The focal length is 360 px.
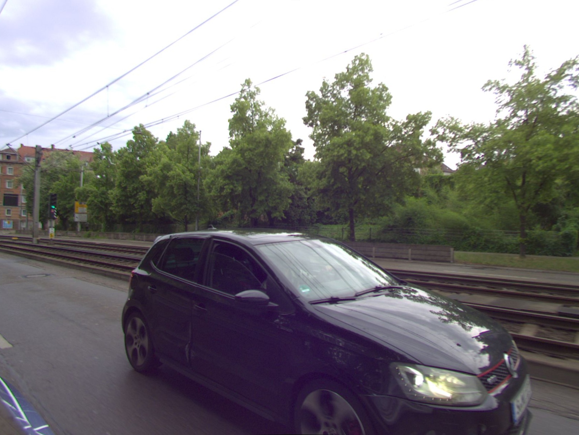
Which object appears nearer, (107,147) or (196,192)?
(196,192)

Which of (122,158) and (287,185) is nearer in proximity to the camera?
(287,185)

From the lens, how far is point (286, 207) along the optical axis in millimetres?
27905

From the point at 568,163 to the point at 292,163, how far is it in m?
20.9

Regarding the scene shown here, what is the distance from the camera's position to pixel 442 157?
70.7 ft

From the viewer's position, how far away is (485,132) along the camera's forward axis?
57.7 feet

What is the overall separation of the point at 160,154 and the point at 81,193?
49.8 ft

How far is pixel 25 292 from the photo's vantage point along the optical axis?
811cm

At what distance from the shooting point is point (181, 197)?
34488 millimetres

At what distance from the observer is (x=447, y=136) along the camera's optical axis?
18029mm

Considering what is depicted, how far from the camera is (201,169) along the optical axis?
119 feet

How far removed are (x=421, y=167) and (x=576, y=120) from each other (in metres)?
7.72

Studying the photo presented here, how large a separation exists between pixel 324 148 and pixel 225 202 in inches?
522

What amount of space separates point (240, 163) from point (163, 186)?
1252 cm

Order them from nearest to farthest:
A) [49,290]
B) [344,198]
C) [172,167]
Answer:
[49,290]
[344,198]
[172,167]

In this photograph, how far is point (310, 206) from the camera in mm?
34965

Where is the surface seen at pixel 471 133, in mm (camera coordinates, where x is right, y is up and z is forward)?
(9032, 4019, 17713)

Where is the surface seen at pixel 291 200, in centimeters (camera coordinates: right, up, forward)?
(24, 149, 3292)

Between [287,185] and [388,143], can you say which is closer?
[388,143]

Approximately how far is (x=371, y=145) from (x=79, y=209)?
5093 centimetres

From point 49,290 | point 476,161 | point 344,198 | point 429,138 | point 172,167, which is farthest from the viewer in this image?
point 172,167

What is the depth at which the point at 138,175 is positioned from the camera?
1680 inches

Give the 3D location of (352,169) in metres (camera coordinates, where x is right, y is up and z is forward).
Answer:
(4.01, 2.97, 22.75)
